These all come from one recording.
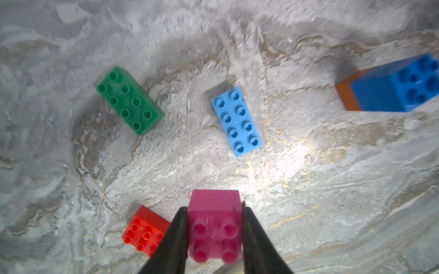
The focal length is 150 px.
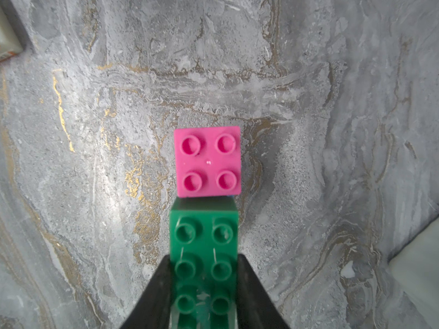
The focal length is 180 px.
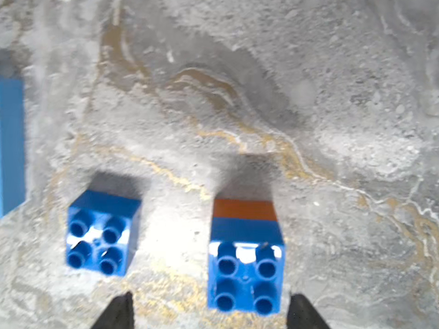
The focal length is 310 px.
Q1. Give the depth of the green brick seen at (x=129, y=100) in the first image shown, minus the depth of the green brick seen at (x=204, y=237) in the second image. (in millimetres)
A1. 77

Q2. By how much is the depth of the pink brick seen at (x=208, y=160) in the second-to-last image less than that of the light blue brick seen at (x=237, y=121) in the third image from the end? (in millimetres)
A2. 73

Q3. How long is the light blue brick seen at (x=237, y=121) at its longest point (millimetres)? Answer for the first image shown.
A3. 63

